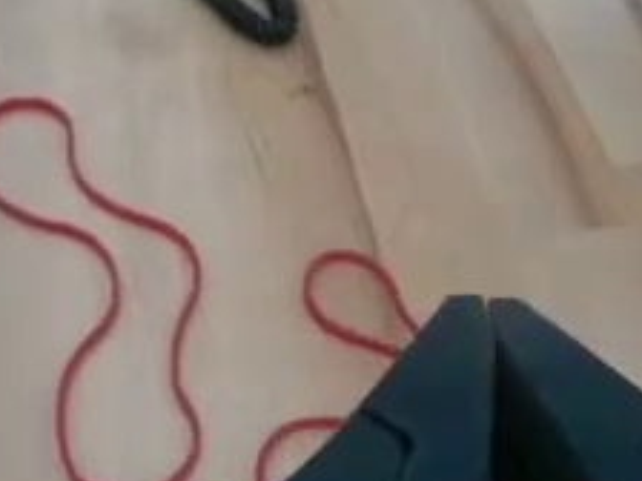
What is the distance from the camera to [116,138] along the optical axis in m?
0.309

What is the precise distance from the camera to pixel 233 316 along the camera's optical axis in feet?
0.894

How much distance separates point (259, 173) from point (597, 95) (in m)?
0.135

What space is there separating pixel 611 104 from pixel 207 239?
163 mm

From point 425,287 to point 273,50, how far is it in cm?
11.4

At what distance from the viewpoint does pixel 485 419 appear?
2.94 inches

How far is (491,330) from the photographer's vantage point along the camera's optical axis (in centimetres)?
9.4

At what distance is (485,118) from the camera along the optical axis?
33.0 cm

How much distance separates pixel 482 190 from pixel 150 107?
11.6 centimetres

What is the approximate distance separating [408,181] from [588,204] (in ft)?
0.205

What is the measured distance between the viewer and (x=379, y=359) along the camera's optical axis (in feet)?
0.878

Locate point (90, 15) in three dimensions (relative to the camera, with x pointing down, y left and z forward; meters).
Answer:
(-0.083, 0.083, 0.345)

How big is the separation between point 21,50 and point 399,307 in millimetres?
163

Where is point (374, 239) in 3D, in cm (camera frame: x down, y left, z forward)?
(-0.1, -1.8, 29.3)

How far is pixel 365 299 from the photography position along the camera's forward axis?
279mm

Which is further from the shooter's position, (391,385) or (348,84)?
(348,84)

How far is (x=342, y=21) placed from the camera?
35.6cm

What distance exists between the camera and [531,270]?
0.290 metres

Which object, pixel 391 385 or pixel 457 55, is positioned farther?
pixel 457 55

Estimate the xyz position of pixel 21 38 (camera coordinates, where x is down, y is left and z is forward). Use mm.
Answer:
(-72, 104, 334)
